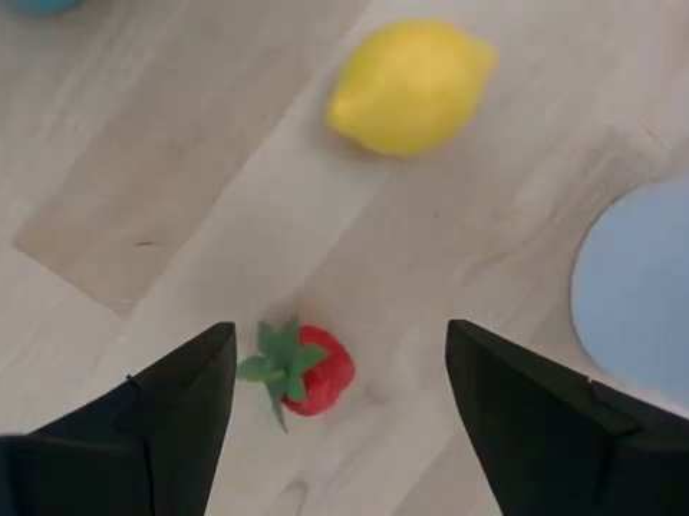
Check whether the end effector's approach axis comes within 0.03 m of the lemon. Answer yes or no. no
Check whether the end effector's approach axis comes within 0.05 m of the white pot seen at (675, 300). Answer yes or no. no
